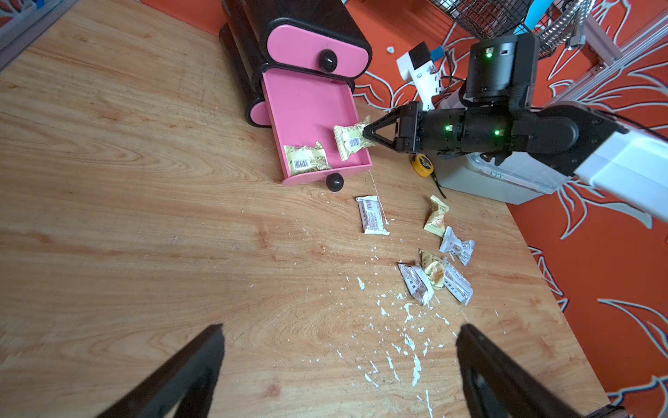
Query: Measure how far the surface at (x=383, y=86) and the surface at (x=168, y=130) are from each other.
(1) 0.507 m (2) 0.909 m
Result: (1) 0.507 m
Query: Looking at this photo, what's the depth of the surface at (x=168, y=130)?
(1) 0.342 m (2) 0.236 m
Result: (1) 0.342 m
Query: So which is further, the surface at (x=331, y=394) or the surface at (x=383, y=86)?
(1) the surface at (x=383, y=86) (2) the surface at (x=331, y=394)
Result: (1) the surface at (x=383, y=86)
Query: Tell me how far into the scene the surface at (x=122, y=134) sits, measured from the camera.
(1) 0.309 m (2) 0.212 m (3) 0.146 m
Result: (1) 0.309 m
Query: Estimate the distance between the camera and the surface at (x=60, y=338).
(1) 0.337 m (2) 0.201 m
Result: (2) 0.201 m
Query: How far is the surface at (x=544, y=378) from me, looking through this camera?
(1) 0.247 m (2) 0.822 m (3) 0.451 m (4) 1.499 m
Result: (3) 0.451 m
